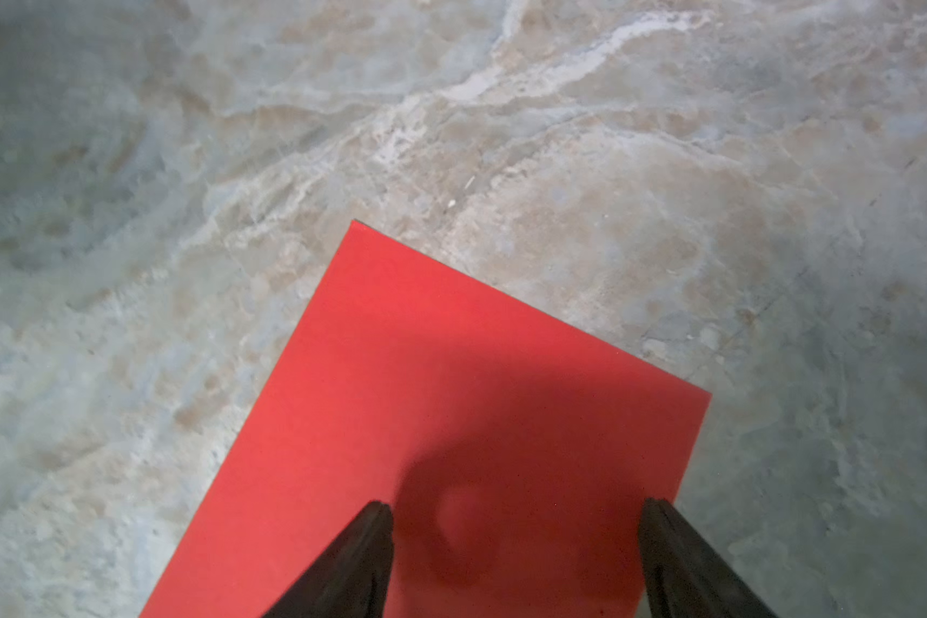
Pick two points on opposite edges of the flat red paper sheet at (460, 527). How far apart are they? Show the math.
Actual size ≈ 12.1 cm
Endpoints: (245, 423), (634, 612)
Size in pixels = √((634 − 245)² + (612 − 423)²) = 432 px
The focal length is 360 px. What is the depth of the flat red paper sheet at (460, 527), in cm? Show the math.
Depth = focal length × actual size ÷ size in pixels = 360 × 12.1 ÷ 432 = 10.1 cm
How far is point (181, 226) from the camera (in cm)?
12.3
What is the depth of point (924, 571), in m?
0.096
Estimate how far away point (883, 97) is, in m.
0.119
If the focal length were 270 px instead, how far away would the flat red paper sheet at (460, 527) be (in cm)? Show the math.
Depth = focal length × actual size ÷ size in pixels = 270 × 12.1 ÷ 432 = 7.6 cm
